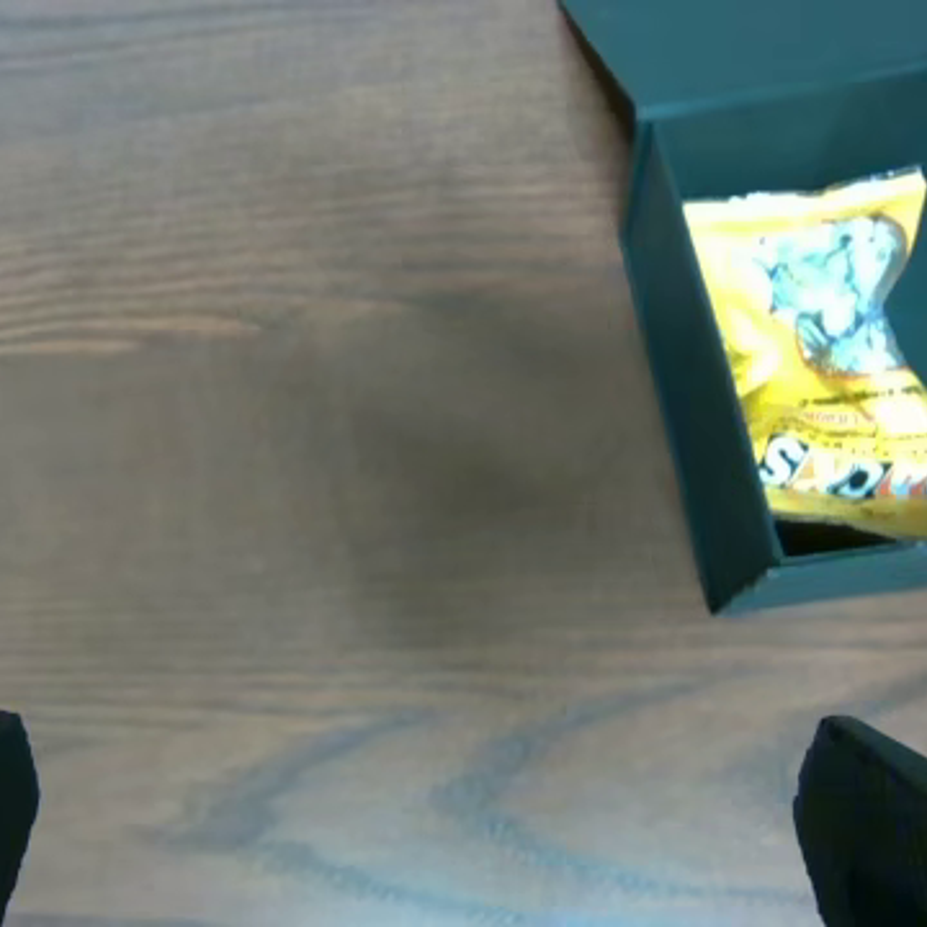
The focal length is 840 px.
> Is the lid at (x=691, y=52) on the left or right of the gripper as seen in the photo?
Right.
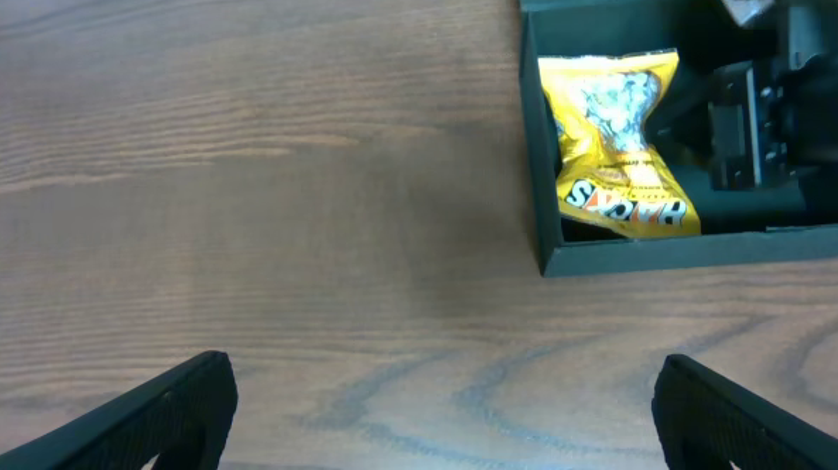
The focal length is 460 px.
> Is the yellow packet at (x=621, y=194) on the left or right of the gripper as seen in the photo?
Right.
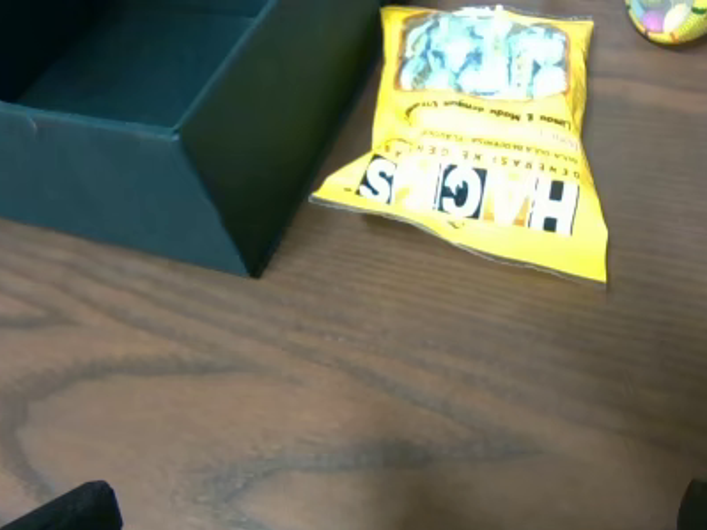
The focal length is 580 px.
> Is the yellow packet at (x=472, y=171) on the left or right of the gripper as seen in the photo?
Right.
